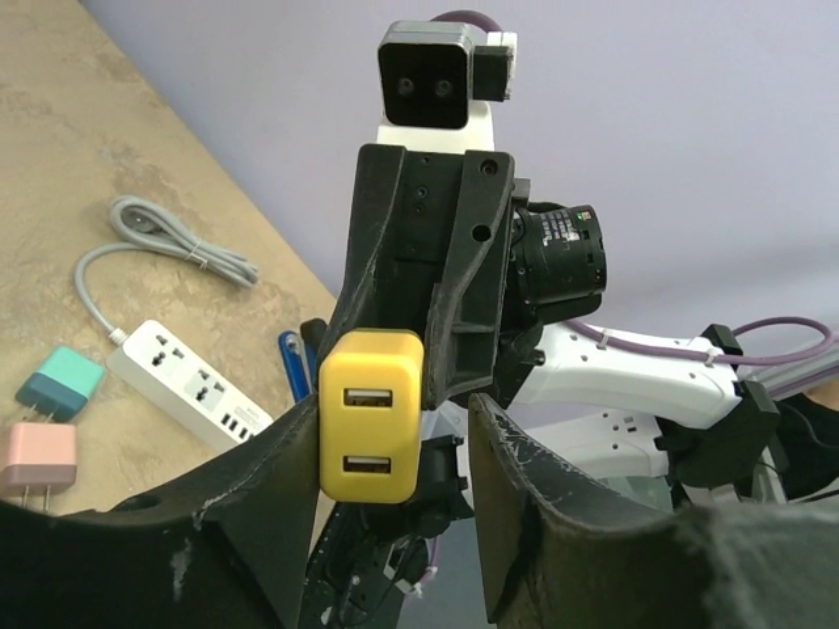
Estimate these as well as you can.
With x right, y down, z forward as the camera axes, give the position of the yellow plug relative to the gripper's fingertips in cm.

[-0.5, -1.2, -2.6]

How many cm is the teal adapter from the camera along each axis? The axes are x right, y down, z forward; give signed x, y, z.

[-27.6, 5.1, 38.3]

